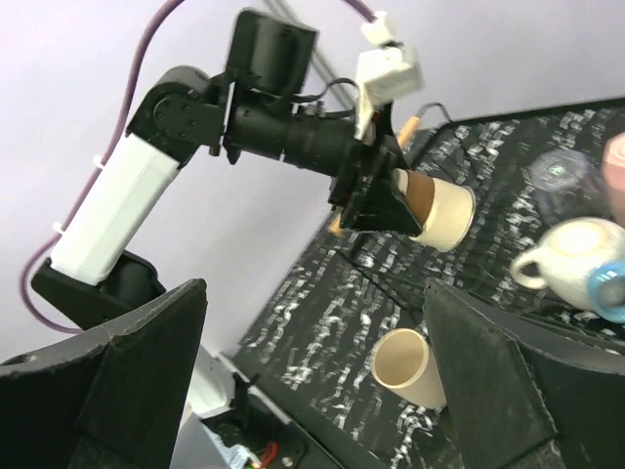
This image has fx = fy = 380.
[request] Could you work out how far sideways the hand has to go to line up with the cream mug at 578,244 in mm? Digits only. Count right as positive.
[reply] +290
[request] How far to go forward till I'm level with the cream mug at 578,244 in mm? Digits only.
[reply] 180
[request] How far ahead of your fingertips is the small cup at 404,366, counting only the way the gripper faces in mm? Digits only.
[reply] 119
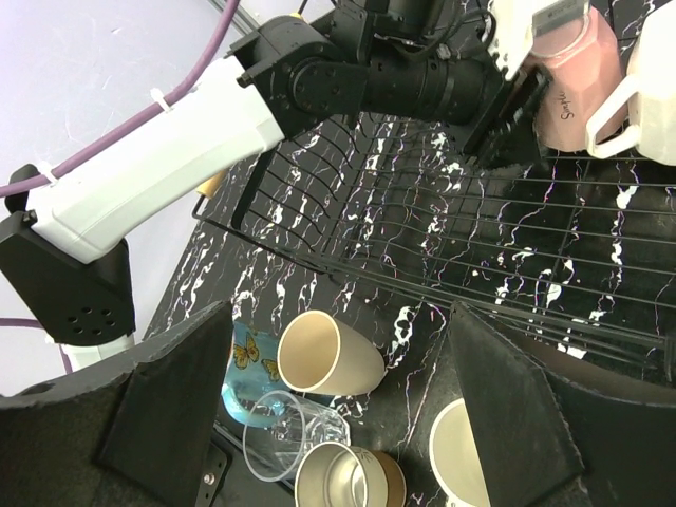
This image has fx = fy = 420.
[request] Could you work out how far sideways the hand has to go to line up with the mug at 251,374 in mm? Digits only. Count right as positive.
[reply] -100
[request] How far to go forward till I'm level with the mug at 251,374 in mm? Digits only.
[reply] 120
